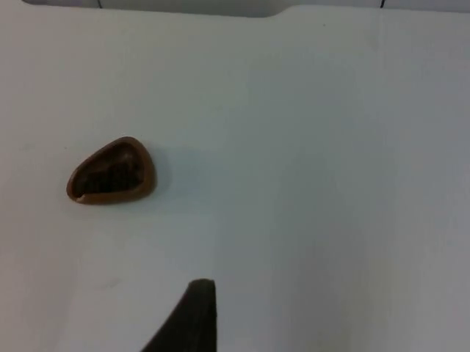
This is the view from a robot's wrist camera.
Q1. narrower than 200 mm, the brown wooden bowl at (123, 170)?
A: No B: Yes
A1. B: Yes

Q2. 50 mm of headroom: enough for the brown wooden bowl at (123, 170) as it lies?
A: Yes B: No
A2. A: Yes

